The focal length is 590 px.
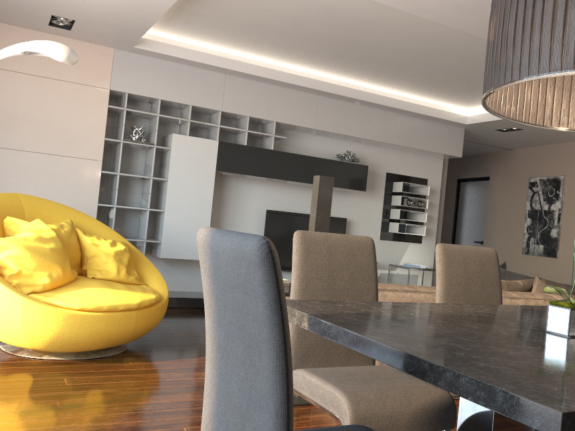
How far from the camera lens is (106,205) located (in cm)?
590

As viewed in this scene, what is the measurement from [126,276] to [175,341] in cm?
63

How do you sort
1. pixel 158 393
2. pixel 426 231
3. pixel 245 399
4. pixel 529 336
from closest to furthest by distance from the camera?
pixel 245 399, pixel 529 336, pixel 158 393, pixel 426 231

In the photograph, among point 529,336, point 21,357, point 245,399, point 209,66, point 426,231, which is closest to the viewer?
point 245,399

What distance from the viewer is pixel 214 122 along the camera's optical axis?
6.49 metres

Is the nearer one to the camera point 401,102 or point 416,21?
point 416,21

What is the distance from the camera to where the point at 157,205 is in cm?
644

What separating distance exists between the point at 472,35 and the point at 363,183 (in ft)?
8.81

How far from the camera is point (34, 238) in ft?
12.6

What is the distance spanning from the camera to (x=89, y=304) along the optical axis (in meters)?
3.67

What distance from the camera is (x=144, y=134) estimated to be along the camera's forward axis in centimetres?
639

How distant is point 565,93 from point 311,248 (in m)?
1.06

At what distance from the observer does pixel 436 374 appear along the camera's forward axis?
1054mm

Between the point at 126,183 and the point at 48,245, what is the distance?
8.20 ft

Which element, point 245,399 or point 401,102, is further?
point 401,102

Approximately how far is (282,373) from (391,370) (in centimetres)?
125

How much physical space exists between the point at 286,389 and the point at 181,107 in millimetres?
5742

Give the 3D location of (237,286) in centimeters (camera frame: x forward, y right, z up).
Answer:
(107, -9, -13)

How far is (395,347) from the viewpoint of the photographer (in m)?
1.18

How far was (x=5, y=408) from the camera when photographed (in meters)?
2.85

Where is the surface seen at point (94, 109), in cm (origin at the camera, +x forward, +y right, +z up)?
(583, -183, 102)

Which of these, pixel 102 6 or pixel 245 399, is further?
pixel 102 6

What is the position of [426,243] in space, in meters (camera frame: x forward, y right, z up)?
(8.11, 1.95, -0.40)
